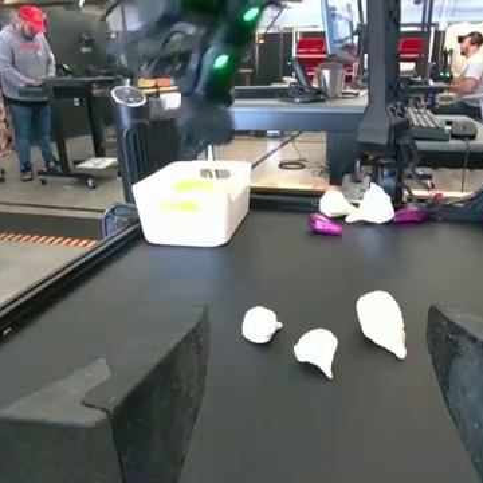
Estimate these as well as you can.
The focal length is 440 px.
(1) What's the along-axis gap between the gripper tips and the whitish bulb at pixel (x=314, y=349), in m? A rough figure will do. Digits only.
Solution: 0.22
